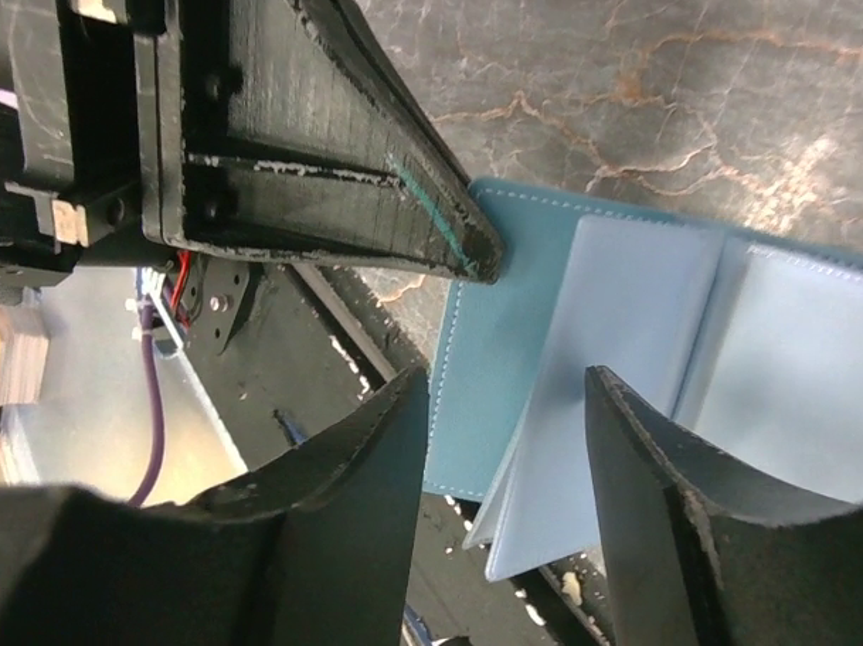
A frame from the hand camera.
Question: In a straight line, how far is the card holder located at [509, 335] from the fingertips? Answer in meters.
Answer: 0.03

